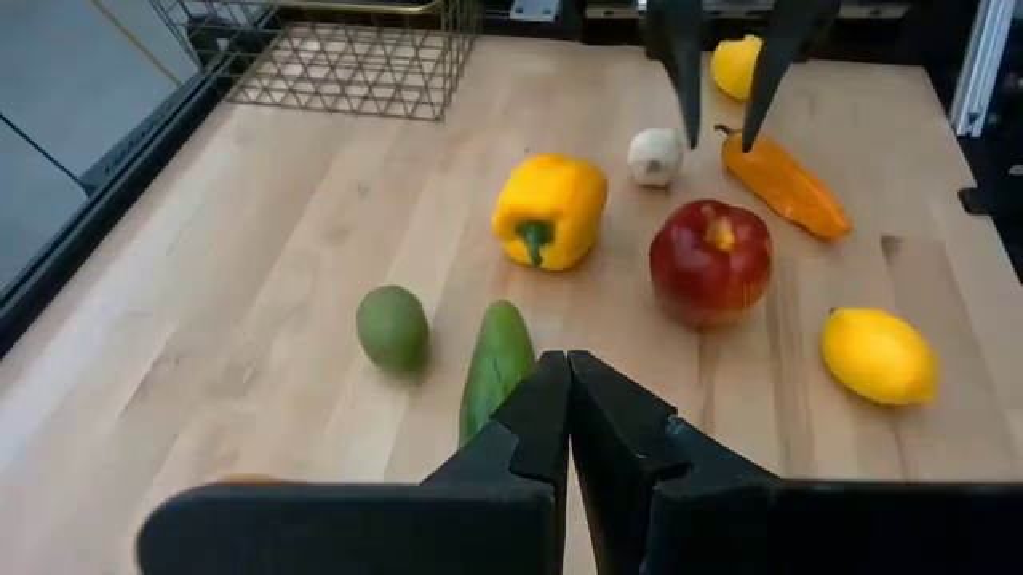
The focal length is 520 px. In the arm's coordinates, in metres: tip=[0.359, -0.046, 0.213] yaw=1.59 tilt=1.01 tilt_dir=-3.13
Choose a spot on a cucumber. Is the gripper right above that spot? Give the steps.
Cucumber: pixel (502, 364)
Where the gripper would land: (533, 573)
Gap right in the picture ≈ -0.017 m
Gap up in the picture ≈ 0.106 m
Picture right, in the arm's axes = (cos(yaw), sin(yaw)) = (cos(1.59), sin(1.59)) = (-0.019, 1.000)
Picture up, in the arm's axes = (-sin(yaw), cos(yaw)) = (-1.000, -0.019)
Move = gap right · picture right + gap up · picture up = -0.017 · (-0.019, 1.000) + 0.106 · (-1.000, -0.019) = (-0.106, -0.019) m
New position = tip + move = (0.359, -0.046) + (-0.106, -0.019) = (0.253, -0.065) m
Distance to move = √((-0.106)² + (-0.019)²) = 0.108 m
Lined up (within 0.02 m)? 0.108 ≥ 0.02, so no
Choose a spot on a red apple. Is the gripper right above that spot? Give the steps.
Red apple: pixel (712, 240)
Where the gripper would land: (533, 573)
Gap right in the picture ≈ 0.107 m
Gap up in the picture ≈ 0.162 m
Picture right, in the arm's axes = (cos(yaw), sin(yaw)) = (cos(1.59), sin(1.59)) = (-0.019, 1.000)
Picture up, in the arm's axes = (-sin(yaw), cos(yaw)) = (-1.000, -0.019)
Move = gap right · picture right + gap up · picture up = 0.107 · (-0.019, 1.000) + 0.162 · (-1.000, -0.019) = (-0.164, 0.104) m
New position = tip + move = (0.359, -0.046) + (-0.164, 0.104) = (0.195, 0.058) m
Distance to move = √((-0.164)² + 0.104²) = 0.194 m
Lined up (within 0.02 m)? 0.194 ≥ 0.02, so no
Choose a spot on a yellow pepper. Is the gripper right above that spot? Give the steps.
Yellow pepper: pixel (552, 200)
Where the gripper would land: (533, 573)
Gap right in the picture ≈ 0.015 m
Gap up in the picture ≈ 0.211 m
Picture right, in the arm's axes = (cos(yaw), sin(yaw)) = (cos(1.59), sin(1.59)) = (-0.019, 1.000)
Picture up, in the arm's axes = (-sin(yaw), cos(yaw)) = (-1.000, -0.019)
Move = gap right · picture right + gap up · picture up = 0.015 · (-0.019, 1.000) + 0.211 · (-1.000, -0.019) = (-0.211, 0.011) m
New position = tip + move = (0.359, -0.046) + (-0.211, 0.011) = (0.148, -0.035) m
Distance to move = √((-0.211)² + 0.011²) = 0.211 m
Lined up (within 0.02 m)? 0.211 ≥ 0.02, so no
